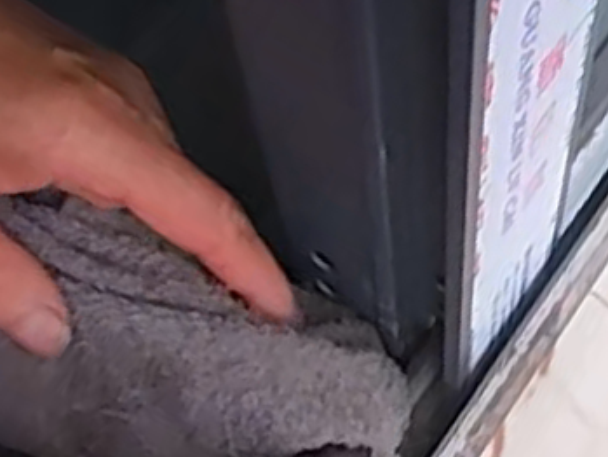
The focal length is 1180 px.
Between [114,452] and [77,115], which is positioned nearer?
[77,115]

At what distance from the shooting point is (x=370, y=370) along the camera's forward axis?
0.314 metres

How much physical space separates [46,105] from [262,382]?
0.086 metres

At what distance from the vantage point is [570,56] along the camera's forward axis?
252mm

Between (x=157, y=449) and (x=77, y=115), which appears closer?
(x=77, y=115)

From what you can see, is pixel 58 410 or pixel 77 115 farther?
pixel 58 410

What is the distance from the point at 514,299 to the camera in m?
0.332

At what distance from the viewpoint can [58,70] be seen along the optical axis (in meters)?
0.284

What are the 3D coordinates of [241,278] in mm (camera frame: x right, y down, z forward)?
(-16, 13, 308)

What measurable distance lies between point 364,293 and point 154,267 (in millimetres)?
59

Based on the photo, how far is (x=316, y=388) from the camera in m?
0.307

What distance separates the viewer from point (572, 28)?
0.784ft

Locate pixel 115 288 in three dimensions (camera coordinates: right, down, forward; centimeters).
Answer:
(-4.6, 1.5, 29.7)

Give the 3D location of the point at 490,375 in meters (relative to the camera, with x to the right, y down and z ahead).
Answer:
(0.053, 0.042, 0.330)

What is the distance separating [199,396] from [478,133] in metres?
0.117

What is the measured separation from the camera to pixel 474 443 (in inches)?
13.77

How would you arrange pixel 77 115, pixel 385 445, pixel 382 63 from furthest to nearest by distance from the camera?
pixel 385 445
pixel 77 115
pixel 382 63

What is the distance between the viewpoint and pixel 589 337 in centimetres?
36.3

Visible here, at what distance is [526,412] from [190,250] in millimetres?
120

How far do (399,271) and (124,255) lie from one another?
0.069m

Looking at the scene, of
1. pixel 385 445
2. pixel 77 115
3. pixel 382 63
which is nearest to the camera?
pixel 382 63

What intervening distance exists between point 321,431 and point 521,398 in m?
0.080

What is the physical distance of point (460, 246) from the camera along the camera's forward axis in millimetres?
260
